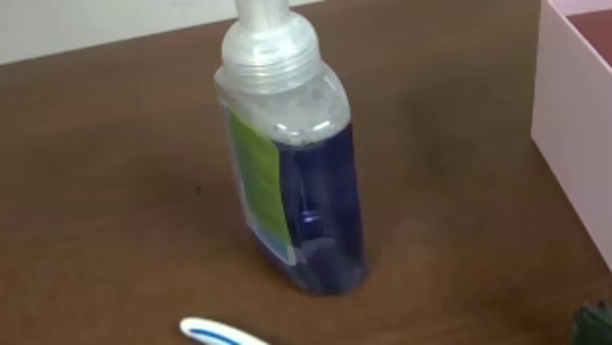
**Question:** Is the point at x=242, y=56 more remote from the camera than the point at x=34, y=258? Return a boolean.
**Answer:** false

**Question:** camera to the point at x=60, y=6 distance pls
Use millimetres.
**Answer:** 583mm

**Question:** Which is the more faraway one, the point at x=605, y=104 or the point at x=230, y=187?
**Answer:** the point at x=230, y=187

**Question:** The point at x=121, y=187 — depth in millimetres?
**Answer:** 422mm

**Question:** If I'm looking through this camera, how far away is the point at x=375, y=248 in millimetres?
**Answer:** 347mm

**Question:** For the log: distance between the point at x=230, y=187 and the point at x=605, y=104 in millimetres?
**Answer:** 218mm

